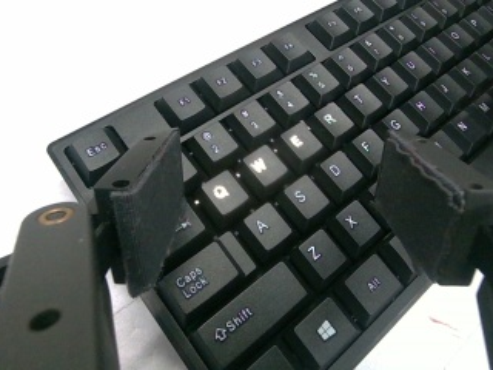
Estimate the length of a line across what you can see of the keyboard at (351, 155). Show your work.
True size ≈ 13.2 cm
Edges: (287, 26), (422, 295)
Apparent size = √((422 − 287)² + (295 − 26)²) = 301 px
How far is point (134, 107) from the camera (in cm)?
13.2
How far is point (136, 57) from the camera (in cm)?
16.5
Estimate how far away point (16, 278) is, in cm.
5.5
